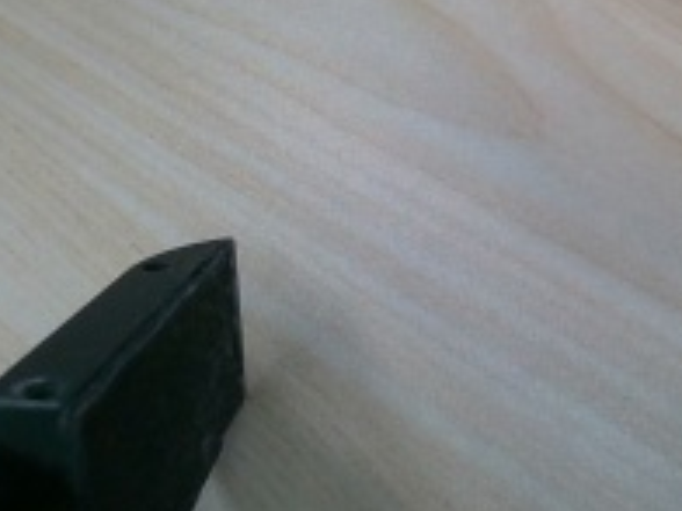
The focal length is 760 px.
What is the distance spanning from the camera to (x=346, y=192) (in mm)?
120

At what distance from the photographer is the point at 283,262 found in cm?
11.5

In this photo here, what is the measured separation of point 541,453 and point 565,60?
6.8cm

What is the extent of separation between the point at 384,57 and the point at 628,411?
0.072 m

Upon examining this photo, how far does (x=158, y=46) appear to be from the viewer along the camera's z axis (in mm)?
139

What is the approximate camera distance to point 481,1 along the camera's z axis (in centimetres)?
13.4

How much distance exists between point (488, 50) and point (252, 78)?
41mm

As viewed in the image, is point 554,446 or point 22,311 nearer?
point 554,446

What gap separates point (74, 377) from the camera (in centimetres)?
6.4

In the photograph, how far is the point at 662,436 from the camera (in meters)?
0.095

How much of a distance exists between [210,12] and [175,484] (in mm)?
92

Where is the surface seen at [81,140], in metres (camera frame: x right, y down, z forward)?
(-0.041, -0.019, 0.131)

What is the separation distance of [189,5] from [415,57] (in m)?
0.044

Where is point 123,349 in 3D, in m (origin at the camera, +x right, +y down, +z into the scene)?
(-0.018, 0.008, 0.068)

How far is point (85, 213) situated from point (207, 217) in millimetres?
19

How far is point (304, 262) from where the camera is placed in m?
0.115

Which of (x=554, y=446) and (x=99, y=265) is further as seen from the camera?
(x=99, y=265)

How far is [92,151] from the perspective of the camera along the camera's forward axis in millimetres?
130

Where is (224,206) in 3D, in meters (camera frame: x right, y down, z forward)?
(-0.017, -0.008, 0.121)

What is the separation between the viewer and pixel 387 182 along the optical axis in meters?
0.119
